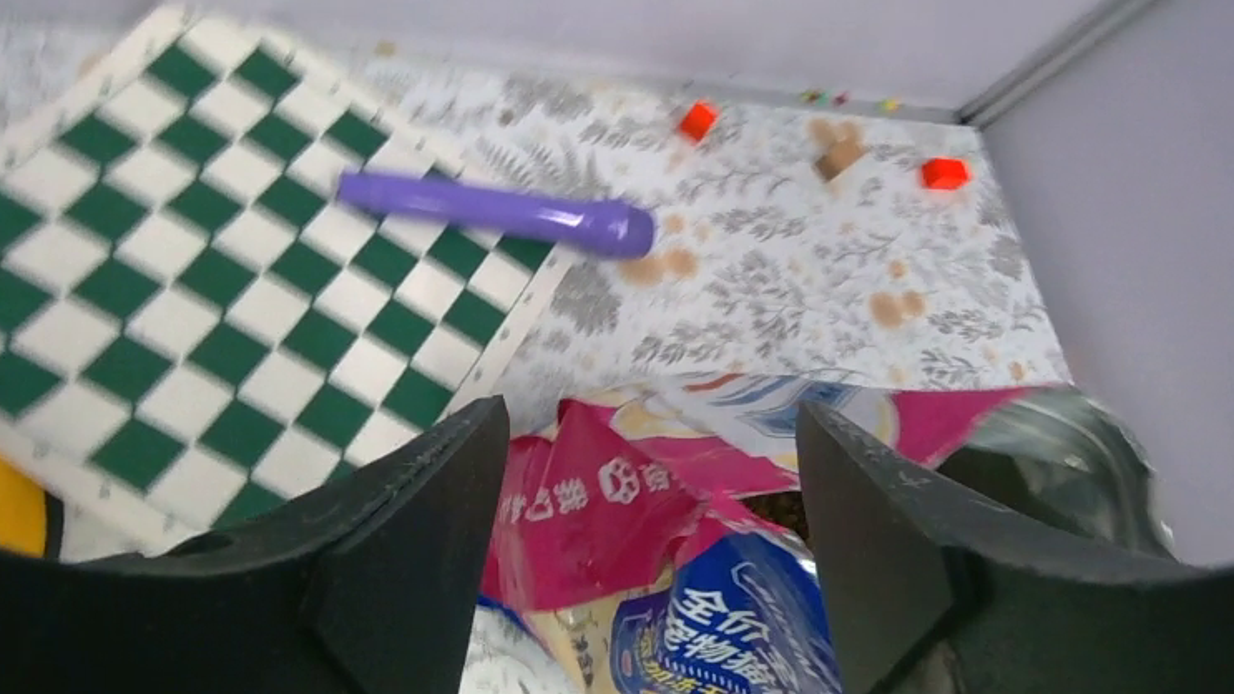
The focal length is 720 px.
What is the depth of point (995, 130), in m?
0.89
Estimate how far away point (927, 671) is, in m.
0.08
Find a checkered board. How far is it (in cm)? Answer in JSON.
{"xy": [218, 334], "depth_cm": 44.6}
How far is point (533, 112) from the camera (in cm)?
61.3
